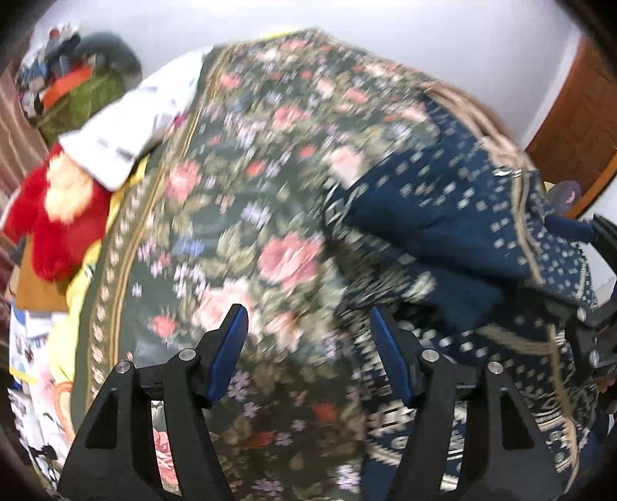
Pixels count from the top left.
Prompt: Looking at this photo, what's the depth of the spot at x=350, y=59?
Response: 43.2 cm

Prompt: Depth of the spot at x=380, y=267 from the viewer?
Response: 19.6 cm

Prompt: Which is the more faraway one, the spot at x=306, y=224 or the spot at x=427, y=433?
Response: the spot at x=306, y=224

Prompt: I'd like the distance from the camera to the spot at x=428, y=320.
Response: 18.6 cm

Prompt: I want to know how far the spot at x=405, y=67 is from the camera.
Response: 46.7 cm

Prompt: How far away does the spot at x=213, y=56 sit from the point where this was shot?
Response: 40.3 cm

